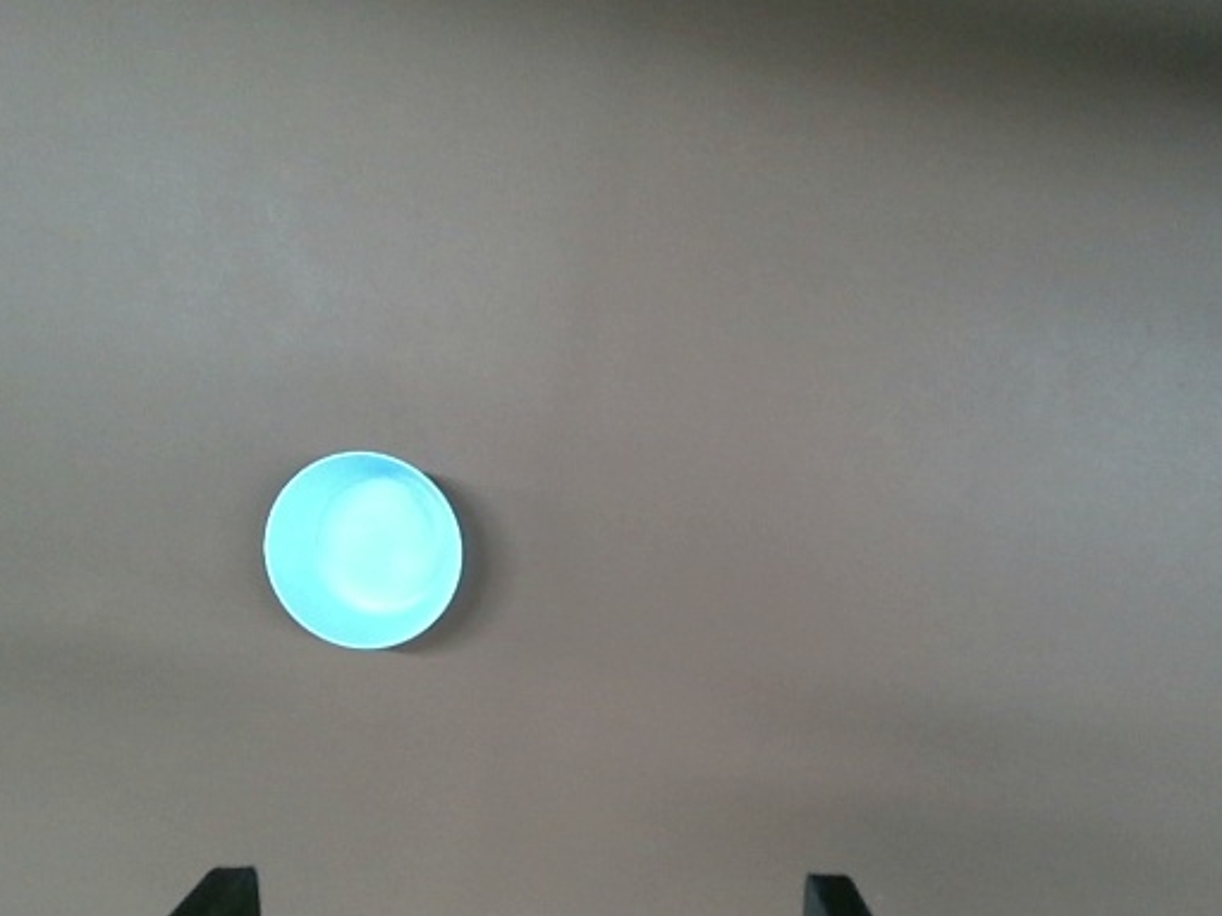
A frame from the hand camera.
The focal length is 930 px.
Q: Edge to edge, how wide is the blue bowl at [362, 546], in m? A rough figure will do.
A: Something like 0.12m.
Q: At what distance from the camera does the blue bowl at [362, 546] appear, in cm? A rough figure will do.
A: Its depth is about 60cm.
